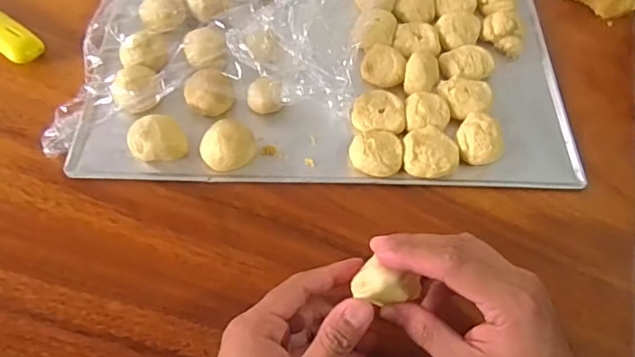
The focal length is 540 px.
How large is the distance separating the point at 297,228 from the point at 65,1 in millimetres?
373

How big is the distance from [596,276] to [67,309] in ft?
1.365

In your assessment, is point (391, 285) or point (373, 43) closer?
point (391, 285)

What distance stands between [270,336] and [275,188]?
6.50 inches

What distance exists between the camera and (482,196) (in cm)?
47.0

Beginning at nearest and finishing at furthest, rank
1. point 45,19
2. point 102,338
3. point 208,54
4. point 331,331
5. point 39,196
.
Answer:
point 331,331, point 102,338, point 39,196, point 208,54, point 45,19

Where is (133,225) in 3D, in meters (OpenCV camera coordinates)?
(-0.148, 0.038, 0.441)

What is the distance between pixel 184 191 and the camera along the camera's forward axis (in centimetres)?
45.8

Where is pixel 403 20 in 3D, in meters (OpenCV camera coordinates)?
(0.093, -0.170, 0.569)

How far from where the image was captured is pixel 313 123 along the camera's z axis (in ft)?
1.650

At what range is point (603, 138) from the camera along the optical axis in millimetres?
500

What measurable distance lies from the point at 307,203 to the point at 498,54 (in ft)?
0.899

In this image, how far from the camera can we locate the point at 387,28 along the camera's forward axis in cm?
55.0

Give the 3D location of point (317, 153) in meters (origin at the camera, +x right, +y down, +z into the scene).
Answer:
(0.000, -0.022, 0.482)

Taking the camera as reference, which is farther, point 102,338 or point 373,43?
point 373,43

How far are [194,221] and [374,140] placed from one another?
0.549 feet

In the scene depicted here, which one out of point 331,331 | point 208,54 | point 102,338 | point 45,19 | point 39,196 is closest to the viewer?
point 331,331

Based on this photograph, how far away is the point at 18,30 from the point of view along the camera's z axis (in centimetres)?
52.3

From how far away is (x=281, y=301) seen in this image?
34.0cm

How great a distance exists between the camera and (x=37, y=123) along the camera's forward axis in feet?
1.621

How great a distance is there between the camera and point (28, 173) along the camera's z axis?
0.467m
